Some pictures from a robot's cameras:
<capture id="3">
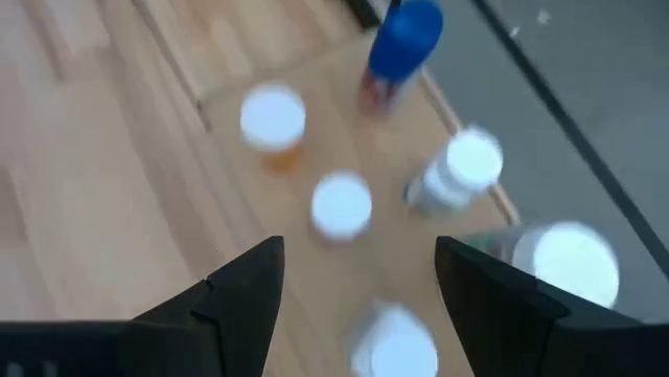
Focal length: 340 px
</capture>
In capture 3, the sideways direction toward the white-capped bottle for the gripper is right.
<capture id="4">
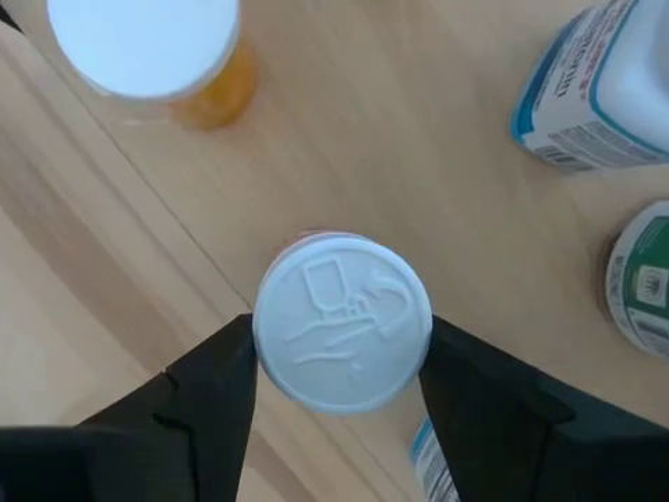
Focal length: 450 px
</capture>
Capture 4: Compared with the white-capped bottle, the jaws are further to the left in the image.
